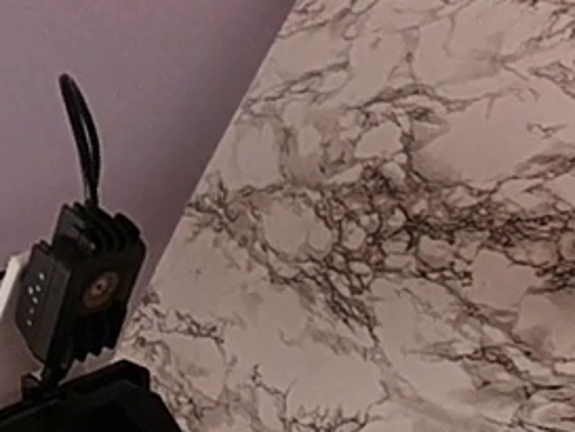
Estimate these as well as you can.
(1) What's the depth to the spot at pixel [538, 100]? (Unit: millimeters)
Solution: 550 millimeters
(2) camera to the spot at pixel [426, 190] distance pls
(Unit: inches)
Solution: 23.4 inches
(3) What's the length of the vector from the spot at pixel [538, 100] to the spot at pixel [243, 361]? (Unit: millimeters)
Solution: 349 millimeters
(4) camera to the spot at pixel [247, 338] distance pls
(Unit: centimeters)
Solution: 67.4 centimeters
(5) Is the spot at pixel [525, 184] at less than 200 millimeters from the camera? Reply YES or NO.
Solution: NO
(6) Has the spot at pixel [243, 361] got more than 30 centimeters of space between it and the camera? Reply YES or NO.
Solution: YES
